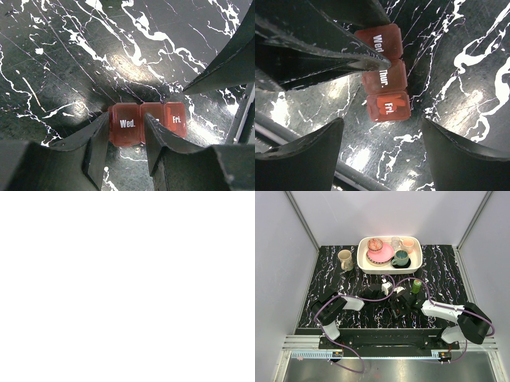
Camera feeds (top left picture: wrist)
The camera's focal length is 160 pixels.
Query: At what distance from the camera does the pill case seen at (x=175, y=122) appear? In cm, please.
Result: 16.3 centimetres
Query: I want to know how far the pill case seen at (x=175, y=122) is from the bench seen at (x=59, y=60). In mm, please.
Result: 132 millimetres
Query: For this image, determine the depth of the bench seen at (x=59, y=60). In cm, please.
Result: 14.8 centimetres
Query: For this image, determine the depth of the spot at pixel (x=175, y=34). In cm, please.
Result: 21.0 centimetres
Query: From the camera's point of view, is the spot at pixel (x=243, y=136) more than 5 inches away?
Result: yep
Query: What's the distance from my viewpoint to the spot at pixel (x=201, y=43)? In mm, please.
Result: 227 millimetres
